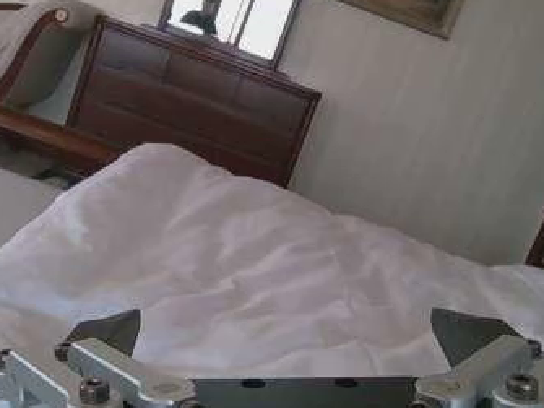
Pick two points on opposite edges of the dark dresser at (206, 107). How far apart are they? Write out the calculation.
True size ≈ 113.0 cm
Opposite edges: (81, 73), (304, 134)
Size in pixels = √((304 - 81)² + (134 - 73)²) = 231 px
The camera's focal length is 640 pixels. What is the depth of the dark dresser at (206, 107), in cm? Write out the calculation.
Distance from the camera = focal length · true size / size in pixels = 640 · 113.0 / 231 = 313.1 cm
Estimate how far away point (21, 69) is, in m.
2.886
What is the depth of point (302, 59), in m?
3.611
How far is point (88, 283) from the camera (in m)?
0.734
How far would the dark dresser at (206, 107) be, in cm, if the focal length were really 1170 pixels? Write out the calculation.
Distance from the camera = focal length · true size / size in pixels = 1170 · 113.0 / 231 = 572.3 cm
